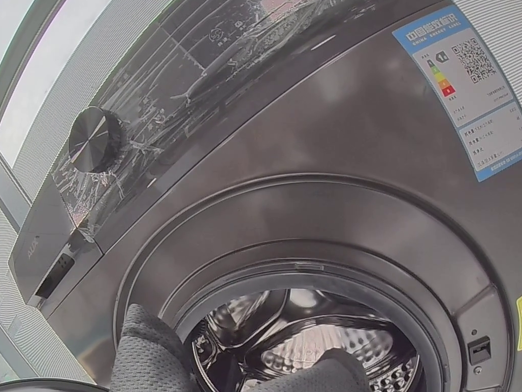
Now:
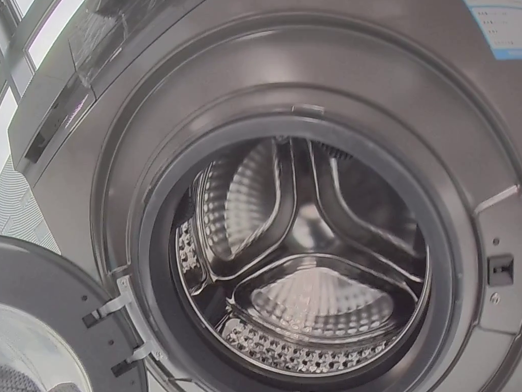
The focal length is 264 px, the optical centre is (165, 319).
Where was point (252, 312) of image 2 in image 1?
[267, 372]
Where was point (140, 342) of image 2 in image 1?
out of view
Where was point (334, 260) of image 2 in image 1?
[331, 317]
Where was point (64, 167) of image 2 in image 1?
[79, 306]
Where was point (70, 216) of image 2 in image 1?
[92, 345]
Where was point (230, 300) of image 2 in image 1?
[243, 364]
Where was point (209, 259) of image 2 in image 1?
[217, 334]
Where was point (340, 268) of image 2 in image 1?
[338, 321]
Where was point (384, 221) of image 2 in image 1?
hidden
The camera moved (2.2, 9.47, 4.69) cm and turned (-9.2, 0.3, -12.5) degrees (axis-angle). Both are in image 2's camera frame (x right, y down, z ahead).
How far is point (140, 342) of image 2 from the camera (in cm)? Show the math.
Match in image 1: out of view, so can't triangulate
Depth ≈ 38.2 cm
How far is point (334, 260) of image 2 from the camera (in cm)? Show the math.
Match in image 1: (331, 317)
Lens distortion: too large to triangulate
Depth ≈ 42.3 cm
